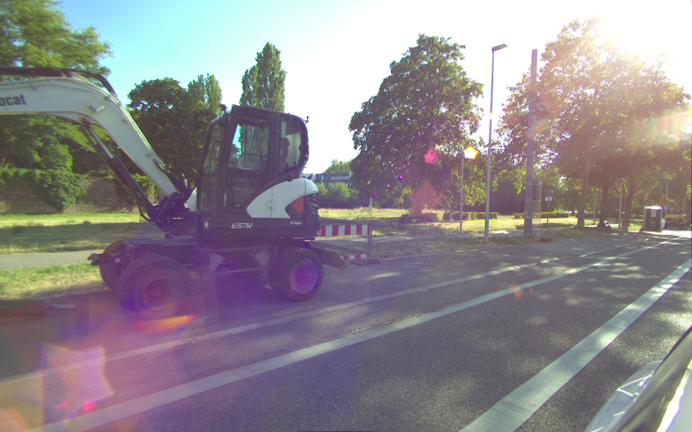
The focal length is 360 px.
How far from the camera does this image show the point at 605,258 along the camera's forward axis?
479 inches

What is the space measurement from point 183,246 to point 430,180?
24.8 m

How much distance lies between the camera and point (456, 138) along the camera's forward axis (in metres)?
31.6

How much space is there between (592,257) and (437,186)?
52.3 feet

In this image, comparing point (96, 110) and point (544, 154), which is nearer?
point (96, 110)

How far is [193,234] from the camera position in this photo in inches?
214

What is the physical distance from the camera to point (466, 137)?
1217 inches

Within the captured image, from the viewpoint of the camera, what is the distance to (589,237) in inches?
835

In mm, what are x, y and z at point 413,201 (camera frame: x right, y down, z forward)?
(5944, -834, 29351)

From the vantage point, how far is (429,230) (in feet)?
65.4

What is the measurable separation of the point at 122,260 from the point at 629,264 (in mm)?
13240

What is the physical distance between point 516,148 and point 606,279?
21192mm

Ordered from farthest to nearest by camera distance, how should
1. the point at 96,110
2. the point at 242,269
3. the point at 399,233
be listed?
1. the point at 399,233
2. the point at 242,269
3. the point at 96,110

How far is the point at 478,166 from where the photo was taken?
2891 cm

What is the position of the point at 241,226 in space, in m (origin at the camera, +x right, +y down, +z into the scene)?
(-1.43, 0.20, 5.14)

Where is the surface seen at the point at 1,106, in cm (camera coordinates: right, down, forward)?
(-395, -119, 416)

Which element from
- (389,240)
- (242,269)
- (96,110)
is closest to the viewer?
(96,110)

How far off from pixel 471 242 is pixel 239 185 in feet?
39.4

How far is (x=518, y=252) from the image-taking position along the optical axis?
41.0 ft

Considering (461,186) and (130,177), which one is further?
(461,186)

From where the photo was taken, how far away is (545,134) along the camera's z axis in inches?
950

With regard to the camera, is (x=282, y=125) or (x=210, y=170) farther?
(x=282, y=125)

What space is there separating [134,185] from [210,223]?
122 cm
